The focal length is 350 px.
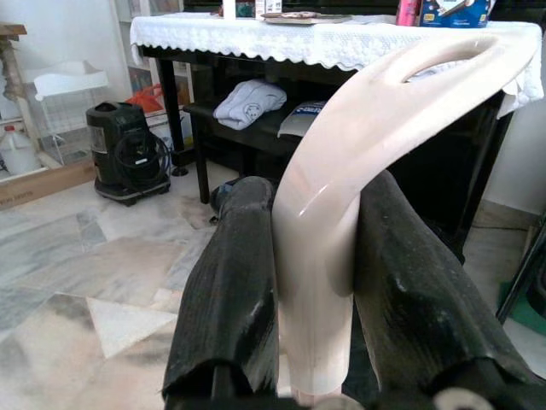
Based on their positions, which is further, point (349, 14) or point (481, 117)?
point (349, 14)

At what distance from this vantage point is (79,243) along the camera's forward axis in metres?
1.301

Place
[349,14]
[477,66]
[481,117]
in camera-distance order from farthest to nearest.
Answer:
[349,14] → [481,117] → [477,66]

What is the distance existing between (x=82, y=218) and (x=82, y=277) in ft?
1.278

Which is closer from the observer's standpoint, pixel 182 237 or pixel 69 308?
pixel 69 308

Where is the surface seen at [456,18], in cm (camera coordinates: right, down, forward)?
(42.0, -41.2, 78.1)

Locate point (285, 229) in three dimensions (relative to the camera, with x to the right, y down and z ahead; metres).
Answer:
(0.003, 0.006, 0.071)

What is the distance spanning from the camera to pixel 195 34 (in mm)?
1206

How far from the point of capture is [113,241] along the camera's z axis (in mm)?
1312

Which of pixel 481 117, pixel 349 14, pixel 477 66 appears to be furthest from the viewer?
pixel 349 14

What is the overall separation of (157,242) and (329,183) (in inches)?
52.50

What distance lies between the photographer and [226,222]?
2.80 inches

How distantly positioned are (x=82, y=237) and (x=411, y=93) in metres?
1.483

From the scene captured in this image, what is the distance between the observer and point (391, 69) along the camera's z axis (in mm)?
69

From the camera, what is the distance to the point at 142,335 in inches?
37.58

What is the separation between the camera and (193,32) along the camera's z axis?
1.212m

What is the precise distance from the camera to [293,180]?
0.069 m

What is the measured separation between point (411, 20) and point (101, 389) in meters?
1.170

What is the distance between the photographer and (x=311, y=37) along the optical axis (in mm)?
937

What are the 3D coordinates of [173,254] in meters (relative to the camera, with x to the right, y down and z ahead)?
(-0.358, 0.196, 1.250)

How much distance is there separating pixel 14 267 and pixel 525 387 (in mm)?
1472
